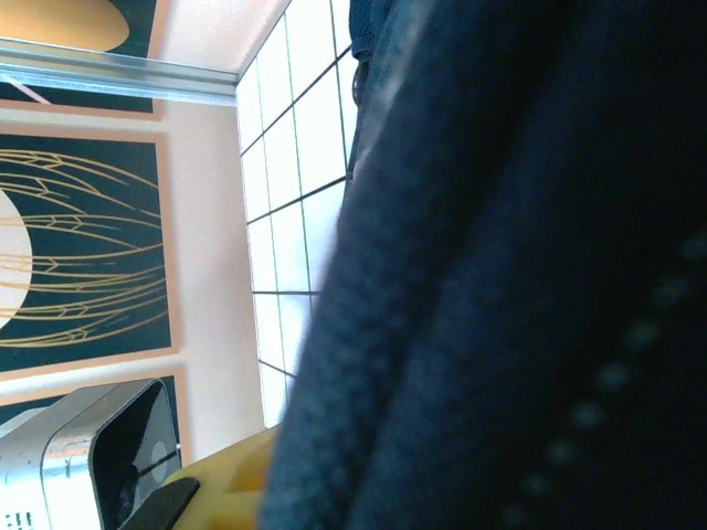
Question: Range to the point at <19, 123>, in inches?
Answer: ~22.2 in

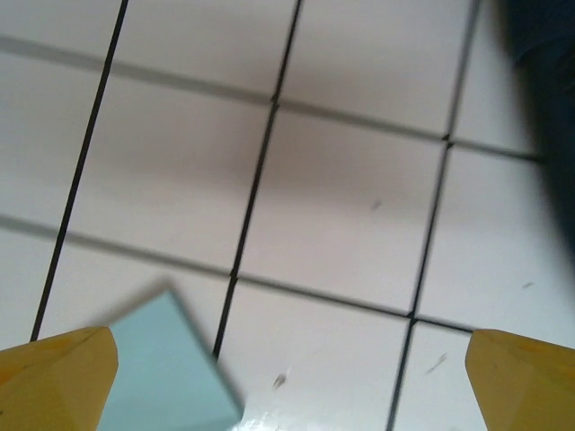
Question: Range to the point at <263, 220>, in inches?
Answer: ~7.7 in

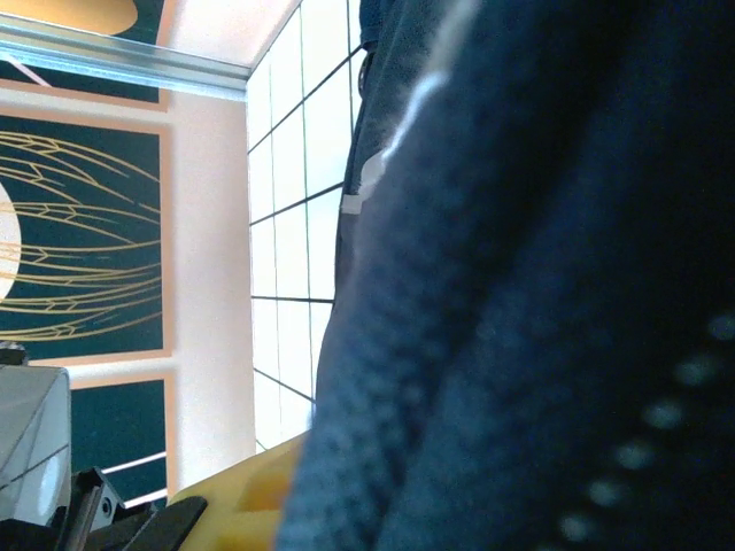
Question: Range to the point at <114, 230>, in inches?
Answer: ~24.0 in

